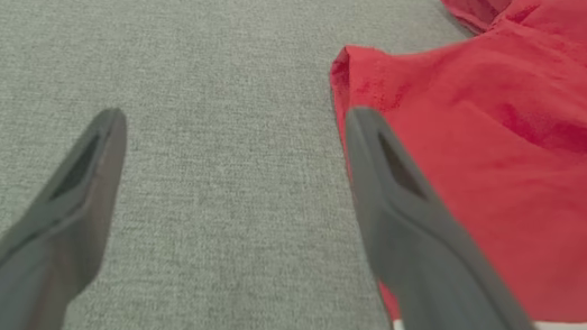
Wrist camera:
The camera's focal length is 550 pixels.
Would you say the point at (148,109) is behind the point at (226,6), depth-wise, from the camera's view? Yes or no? no
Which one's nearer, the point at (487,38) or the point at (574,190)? the point at (574,190)
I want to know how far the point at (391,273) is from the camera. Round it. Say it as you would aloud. nine centimetres
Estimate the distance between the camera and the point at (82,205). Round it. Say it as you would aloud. eight centimetres
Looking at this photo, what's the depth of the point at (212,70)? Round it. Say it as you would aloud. twenty-seven centimetres
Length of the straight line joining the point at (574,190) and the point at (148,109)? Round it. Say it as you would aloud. nineteen centimetres
